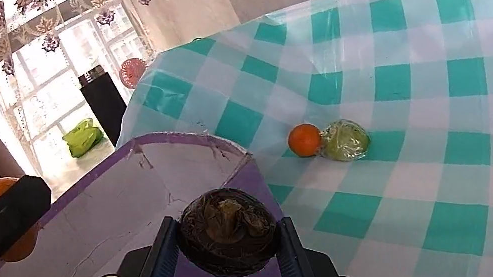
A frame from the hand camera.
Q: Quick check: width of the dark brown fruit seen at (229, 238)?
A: 3.6 centimeters.
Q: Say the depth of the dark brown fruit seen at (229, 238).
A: 10.9 centimeters.
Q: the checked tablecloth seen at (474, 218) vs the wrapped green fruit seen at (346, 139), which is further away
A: The wrapped green fruit.
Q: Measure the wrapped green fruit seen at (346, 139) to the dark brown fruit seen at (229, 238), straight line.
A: 29.0 centimeters.
